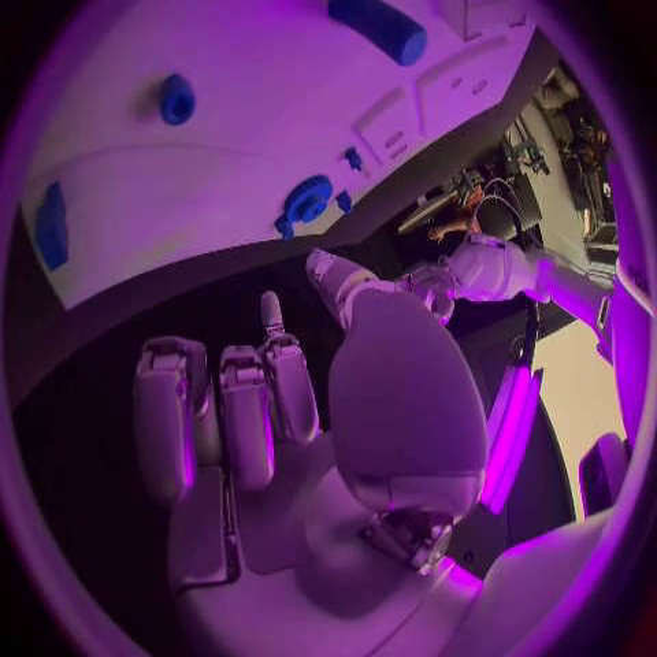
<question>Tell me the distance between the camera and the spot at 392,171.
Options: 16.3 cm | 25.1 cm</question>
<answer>25.1 cm</answer>
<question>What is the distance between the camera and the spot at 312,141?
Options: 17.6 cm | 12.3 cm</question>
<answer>12.3 cm</answer>
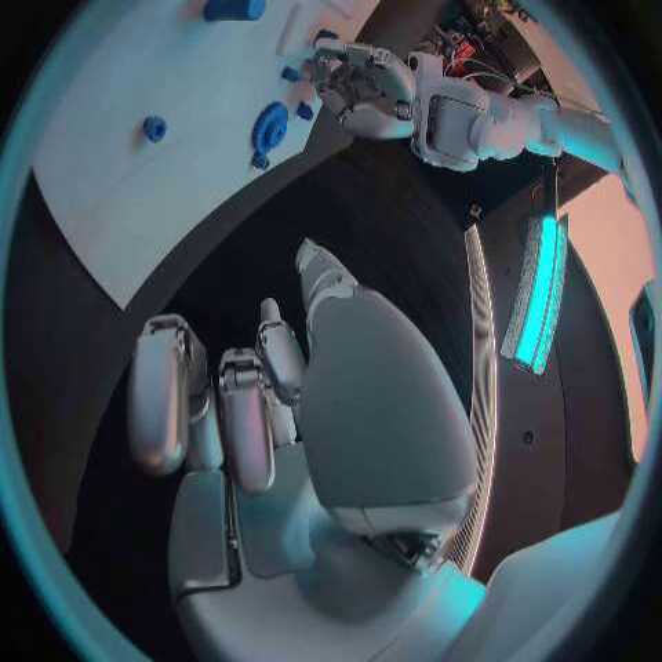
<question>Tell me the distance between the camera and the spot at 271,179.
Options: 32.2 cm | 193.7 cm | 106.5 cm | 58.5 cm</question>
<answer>32.2 cm</answer>
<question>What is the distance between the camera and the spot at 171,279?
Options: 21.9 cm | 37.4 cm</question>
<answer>21.9 cm</answer>
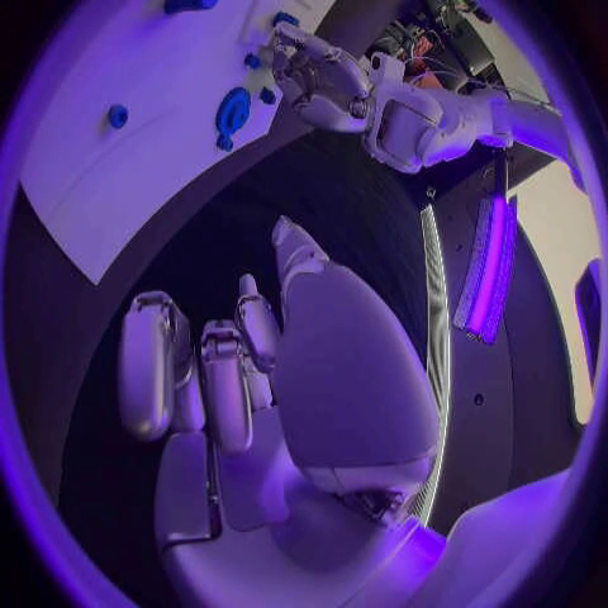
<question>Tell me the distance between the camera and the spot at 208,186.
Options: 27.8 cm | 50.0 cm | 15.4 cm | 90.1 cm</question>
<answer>27.8 cm</answer>
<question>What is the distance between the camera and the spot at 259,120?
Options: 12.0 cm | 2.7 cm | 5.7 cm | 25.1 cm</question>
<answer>25.1 cm</answer>
